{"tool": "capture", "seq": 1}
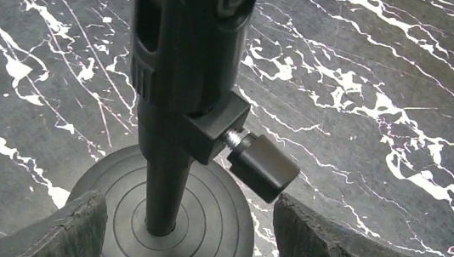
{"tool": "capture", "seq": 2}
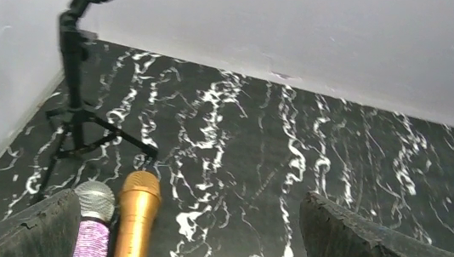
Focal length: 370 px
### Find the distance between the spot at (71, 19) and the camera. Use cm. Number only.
34.7

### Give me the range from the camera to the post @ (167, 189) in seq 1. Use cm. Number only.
15.2

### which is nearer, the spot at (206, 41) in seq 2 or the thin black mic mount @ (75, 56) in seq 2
thin black mic mount @ (75, 56) in seq 2

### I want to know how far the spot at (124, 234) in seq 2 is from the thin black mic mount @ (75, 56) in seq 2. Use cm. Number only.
19.0

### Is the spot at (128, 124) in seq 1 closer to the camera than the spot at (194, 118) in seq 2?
yes

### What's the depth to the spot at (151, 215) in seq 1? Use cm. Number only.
18.5

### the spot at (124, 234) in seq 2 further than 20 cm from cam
yes

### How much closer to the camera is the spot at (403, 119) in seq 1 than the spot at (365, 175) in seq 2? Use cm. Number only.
26.5

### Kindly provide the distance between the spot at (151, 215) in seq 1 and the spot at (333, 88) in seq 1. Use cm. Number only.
18.5

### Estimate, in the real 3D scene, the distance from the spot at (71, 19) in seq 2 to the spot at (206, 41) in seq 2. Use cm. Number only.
36.8

